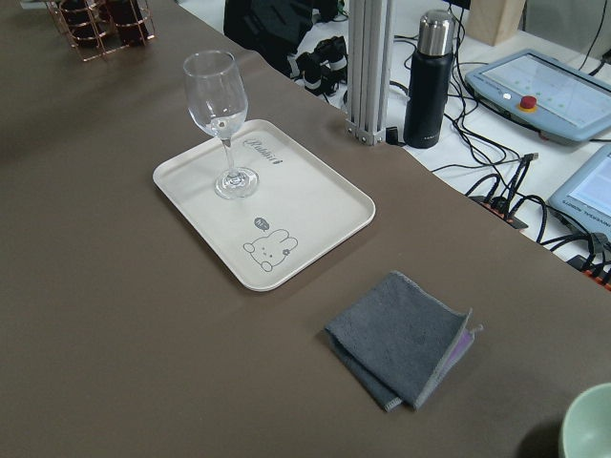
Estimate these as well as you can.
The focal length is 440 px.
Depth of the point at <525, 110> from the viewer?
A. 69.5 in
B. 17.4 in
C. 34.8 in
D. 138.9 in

C

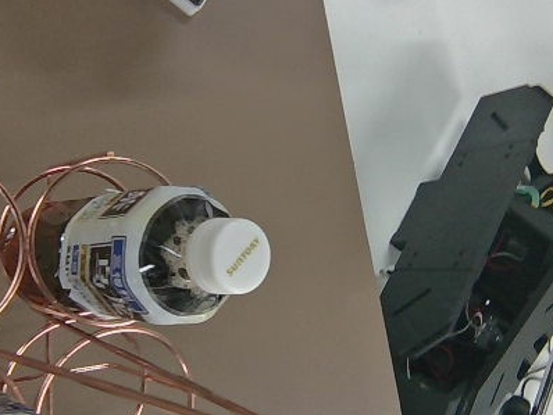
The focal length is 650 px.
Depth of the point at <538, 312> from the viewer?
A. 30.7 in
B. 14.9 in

A

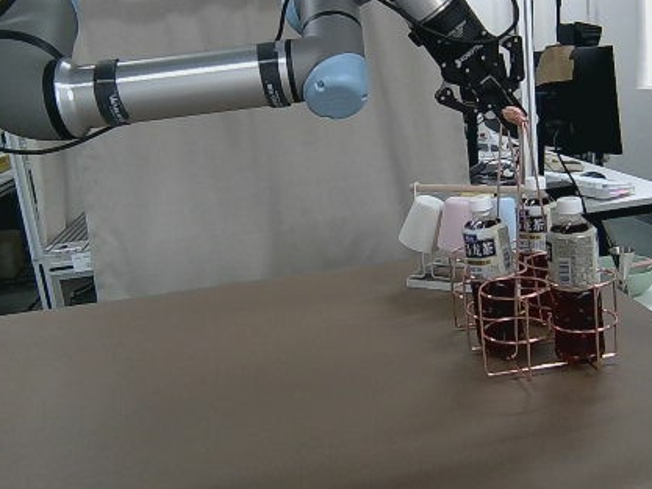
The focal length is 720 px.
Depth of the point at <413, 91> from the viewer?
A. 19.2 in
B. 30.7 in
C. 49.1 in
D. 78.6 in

D

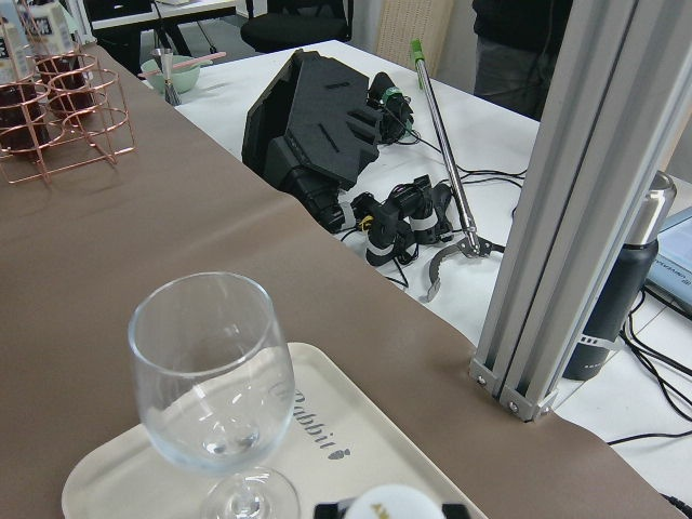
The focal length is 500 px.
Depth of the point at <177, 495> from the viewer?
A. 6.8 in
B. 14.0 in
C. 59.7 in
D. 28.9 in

B

